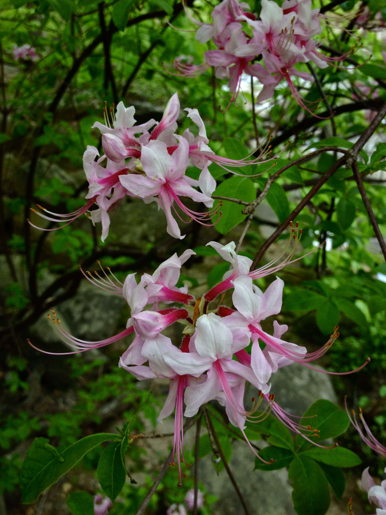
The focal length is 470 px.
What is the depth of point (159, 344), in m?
0.167
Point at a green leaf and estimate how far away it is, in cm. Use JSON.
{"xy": [50, 464], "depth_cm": 18.9}
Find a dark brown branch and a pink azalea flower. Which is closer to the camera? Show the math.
Dark brown branch: pixel (297, 210), depth ≈ 21.5 cm
Pink azalea flower: pixel (175, 383), depth ≈ 17.8 cm
Depths: 17.8 < 21.5
Closer to the camera: pink azalea flower
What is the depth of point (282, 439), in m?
0.233
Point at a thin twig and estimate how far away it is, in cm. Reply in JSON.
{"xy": [323, 98], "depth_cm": 28.3}
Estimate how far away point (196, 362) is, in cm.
16.4
